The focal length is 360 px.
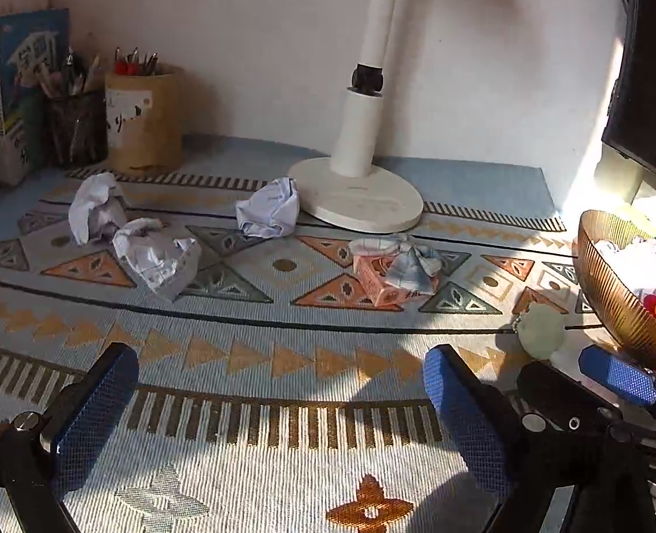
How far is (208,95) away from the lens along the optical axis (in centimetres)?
40.3

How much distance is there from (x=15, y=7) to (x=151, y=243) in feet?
1.261

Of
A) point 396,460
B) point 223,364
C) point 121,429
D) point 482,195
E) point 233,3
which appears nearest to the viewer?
point 121,429

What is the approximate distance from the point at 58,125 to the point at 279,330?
0.376 metres

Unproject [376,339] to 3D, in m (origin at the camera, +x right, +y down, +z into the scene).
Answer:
(0.034, 0.050, 0.241)

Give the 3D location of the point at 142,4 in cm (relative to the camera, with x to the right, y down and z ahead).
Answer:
(-22.2, -33.0, 31.0)

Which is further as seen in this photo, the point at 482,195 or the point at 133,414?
the point at 482,195

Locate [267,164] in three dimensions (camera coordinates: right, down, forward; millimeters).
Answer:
(-73, -126, 424)

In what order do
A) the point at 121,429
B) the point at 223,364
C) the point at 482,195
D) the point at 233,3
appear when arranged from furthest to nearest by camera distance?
1. the point at 482,195
2. the point at 233,3
3. the point at 223,364
4. the point at 121,429

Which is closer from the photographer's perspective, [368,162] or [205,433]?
[205,433]

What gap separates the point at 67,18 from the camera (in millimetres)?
286

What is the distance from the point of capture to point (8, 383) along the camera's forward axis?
0.138 metres

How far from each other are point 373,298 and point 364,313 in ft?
0.046

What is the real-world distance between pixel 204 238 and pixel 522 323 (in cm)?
27.5

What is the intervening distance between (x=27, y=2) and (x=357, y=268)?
51.0 centimetres

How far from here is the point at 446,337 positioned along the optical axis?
255 millimetres

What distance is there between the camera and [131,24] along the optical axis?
323 mm

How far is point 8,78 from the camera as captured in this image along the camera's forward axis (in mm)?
223

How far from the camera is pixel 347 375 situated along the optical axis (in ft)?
0.696

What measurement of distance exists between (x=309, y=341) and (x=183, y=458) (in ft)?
0.358

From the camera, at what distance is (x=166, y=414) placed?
0.163 m

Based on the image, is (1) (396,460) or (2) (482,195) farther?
(2) (482,195)

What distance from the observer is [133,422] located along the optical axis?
153 millimetres
